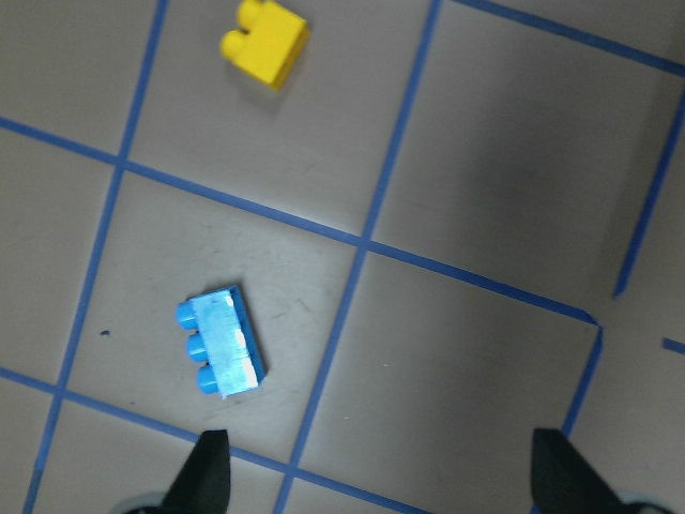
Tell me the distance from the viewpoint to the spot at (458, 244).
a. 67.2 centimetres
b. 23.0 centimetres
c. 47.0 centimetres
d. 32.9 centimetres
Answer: c.
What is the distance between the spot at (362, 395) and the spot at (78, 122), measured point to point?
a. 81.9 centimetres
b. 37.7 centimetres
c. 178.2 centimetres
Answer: b.
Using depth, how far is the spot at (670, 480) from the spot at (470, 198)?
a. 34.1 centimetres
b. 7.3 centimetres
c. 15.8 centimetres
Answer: a.
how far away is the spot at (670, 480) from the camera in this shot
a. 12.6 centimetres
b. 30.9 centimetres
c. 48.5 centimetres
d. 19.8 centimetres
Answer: c.
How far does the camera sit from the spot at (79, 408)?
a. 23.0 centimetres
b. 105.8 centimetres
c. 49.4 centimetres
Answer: c.
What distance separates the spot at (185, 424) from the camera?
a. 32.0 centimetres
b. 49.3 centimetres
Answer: b.
